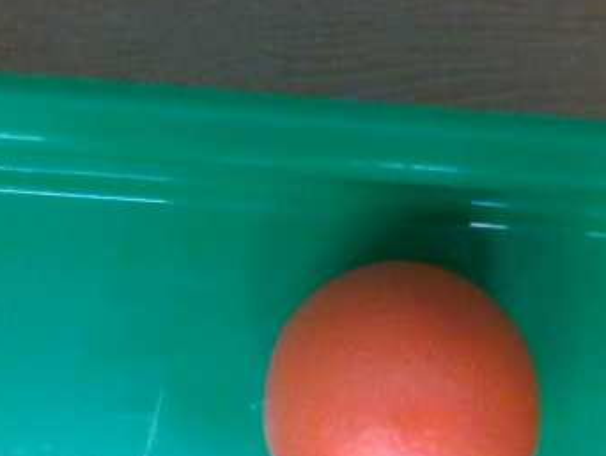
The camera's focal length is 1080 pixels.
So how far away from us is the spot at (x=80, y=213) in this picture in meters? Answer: 0.313 metres.
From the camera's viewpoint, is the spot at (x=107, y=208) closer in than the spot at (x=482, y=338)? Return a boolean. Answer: False
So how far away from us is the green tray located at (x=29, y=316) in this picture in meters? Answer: 0.316 metres.
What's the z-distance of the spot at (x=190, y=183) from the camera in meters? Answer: 0.311 metres.
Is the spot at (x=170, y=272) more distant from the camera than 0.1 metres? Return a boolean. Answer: True
